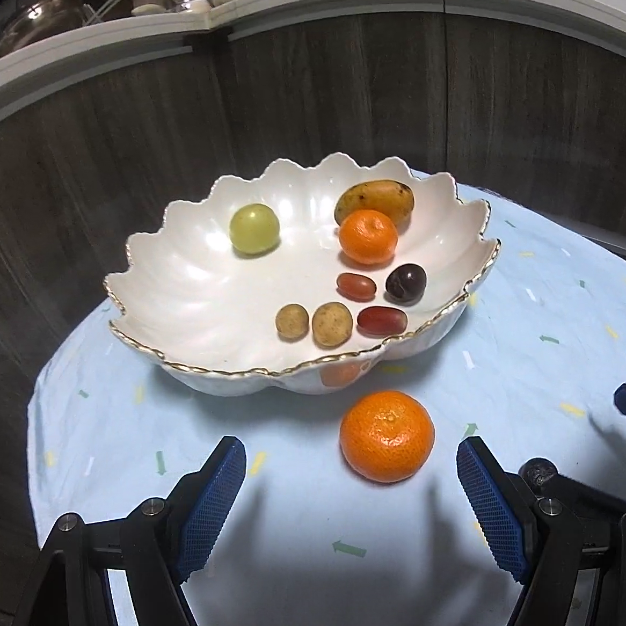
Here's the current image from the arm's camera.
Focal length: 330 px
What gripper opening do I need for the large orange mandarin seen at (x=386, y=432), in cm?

4.3cm, roughly.

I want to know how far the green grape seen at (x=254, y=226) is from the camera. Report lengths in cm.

The camera is 26.5cm from the green grape seen at (x=254, y=226).

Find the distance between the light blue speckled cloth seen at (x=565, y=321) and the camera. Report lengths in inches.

Maybe 8.5in.

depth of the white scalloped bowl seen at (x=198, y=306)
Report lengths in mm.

I'd estimate 242mm.

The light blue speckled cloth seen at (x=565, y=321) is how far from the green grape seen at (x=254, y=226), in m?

0.268m or so.

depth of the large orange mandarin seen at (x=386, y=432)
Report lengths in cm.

I'd estimate 14.1cm.

